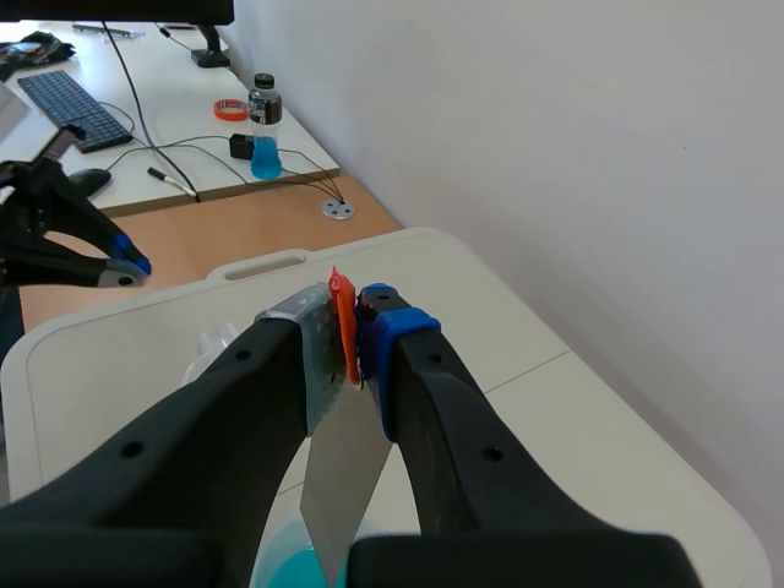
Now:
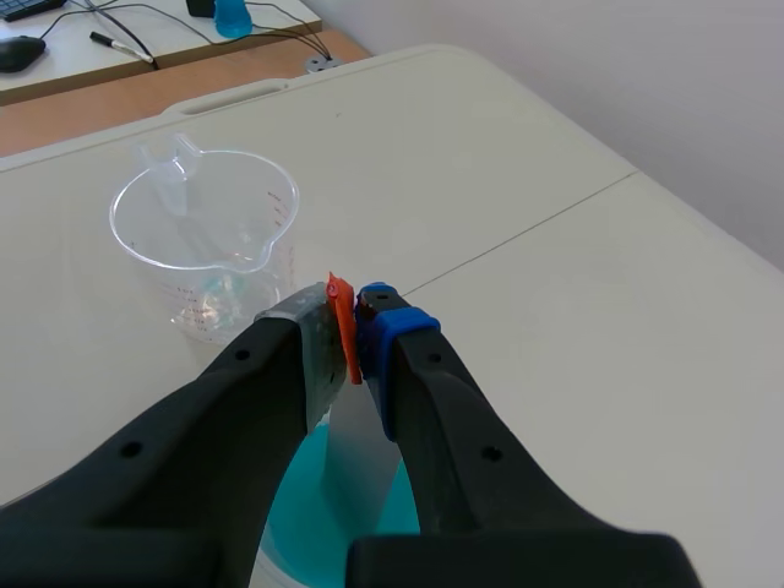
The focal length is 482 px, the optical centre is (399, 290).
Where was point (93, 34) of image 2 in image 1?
[150, 169]
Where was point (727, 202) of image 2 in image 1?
[650, 373]
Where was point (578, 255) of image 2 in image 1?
[515, 421]
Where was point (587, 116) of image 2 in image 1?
[545, 287]
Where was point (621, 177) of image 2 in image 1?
[558, 355]
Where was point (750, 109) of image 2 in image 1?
[661, 307]
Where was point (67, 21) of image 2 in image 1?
[131, 156]
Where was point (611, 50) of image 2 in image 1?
[563, 243]
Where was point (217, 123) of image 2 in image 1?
[250, 288]
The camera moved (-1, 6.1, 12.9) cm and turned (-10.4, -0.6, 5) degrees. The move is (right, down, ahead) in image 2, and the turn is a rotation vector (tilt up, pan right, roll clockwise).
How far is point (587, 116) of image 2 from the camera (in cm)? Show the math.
In image 1: (545, 287)
Lens distortion: small
Without the rotation = (545, 287) rotated by (10.4, 0.6, -5) degrees = (549, 185)
Parallax in y = 185 - 116 = 69 px
Pixels from centre = 185 - 290 = -105 px
Depth = (focal length * move down - pixels from centre * move ahead) / parallax = (482 * 6.1 - (-105) * 12.9) / 69 = (2940.2 - (-1354.5)) / 69 = 4294.7 / 69 = 62.2 cm
